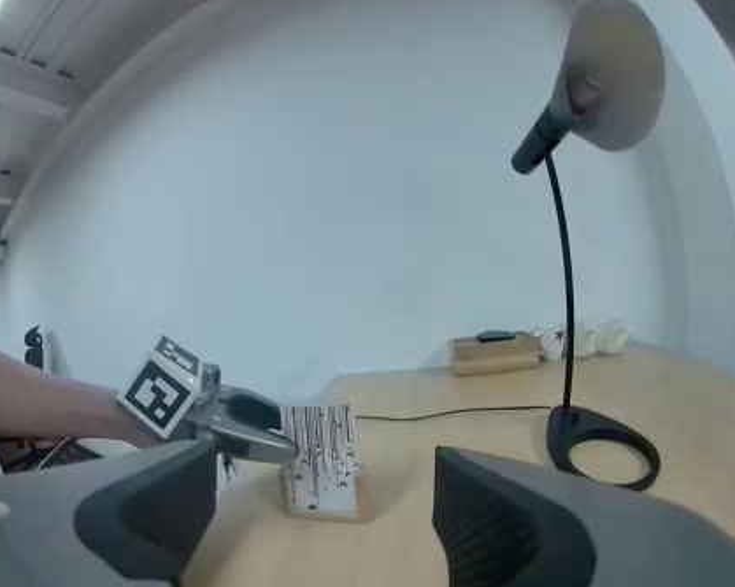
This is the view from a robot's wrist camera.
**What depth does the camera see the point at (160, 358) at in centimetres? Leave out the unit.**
18.8

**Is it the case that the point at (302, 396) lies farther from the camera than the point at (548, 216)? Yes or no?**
yes

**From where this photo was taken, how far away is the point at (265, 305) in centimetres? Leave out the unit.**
88.7

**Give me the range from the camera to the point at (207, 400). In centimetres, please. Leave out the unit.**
23.5

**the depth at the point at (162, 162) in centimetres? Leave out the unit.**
96.9

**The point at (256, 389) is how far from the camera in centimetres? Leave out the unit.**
90.0

